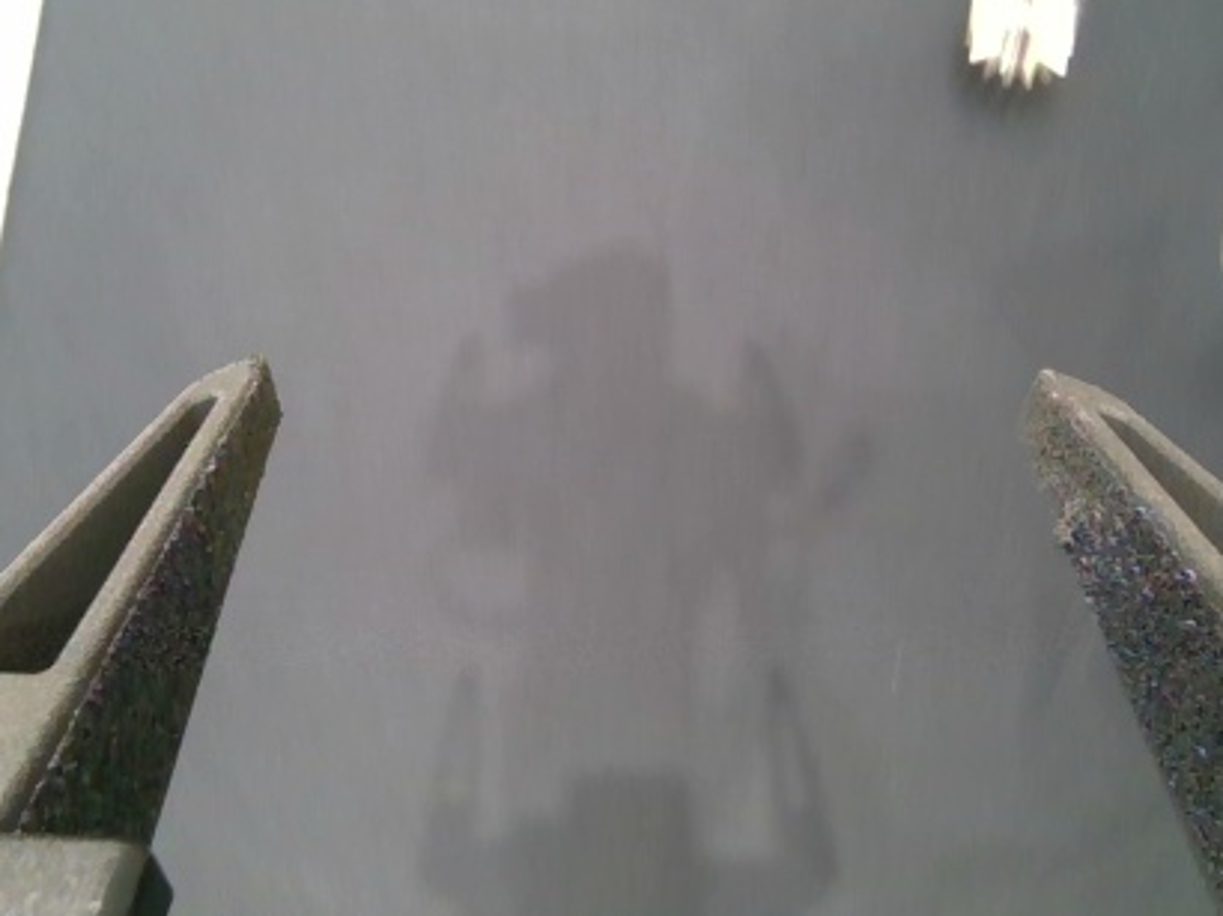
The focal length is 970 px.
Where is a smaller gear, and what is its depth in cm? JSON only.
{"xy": [1024, 10], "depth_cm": 38.1}
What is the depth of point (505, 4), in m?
0.427
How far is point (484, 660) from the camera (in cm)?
34.6
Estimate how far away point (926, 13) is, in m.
0.413
